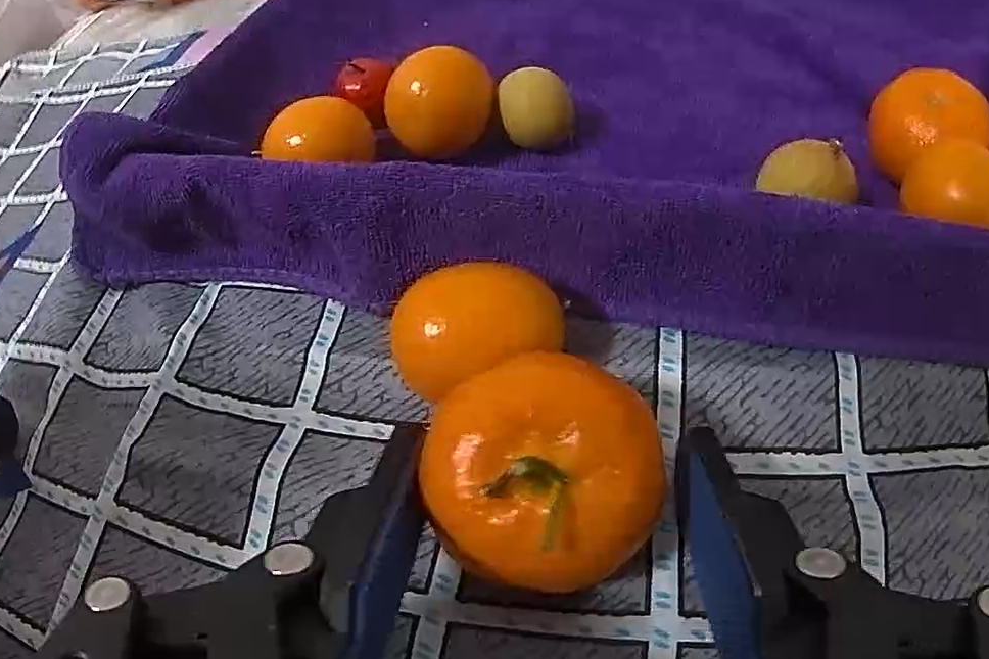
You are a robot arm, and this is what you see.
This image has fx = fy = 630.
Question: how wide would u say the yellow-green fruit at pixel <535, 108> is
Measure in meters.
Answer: Best guess: 0.022 m.

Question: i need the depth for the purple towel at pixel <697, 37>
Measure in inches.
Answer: Roughly 9.1 in.

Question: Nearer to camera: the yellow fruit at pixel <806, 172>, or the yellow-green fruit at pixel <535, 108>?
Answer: The yellow fruit is in front.

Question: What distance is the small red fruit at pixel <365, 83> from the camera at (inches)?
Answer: It's roughly 7.5 in from the lens.

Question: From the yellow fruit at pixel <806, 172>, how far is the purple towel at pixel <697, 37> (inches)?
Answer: 4.4 in

